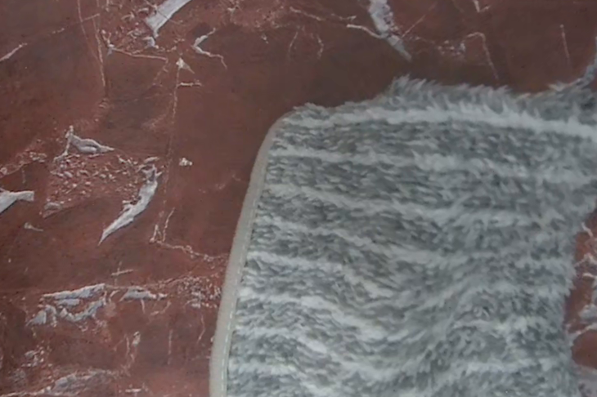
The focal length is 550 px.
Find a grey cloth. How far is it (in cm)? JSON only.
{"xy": [410, 292], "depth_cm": 16.4}
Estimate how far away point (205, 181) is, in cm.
23.1
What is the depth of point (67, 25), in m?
0.254
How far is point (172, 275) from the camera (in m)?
0.228
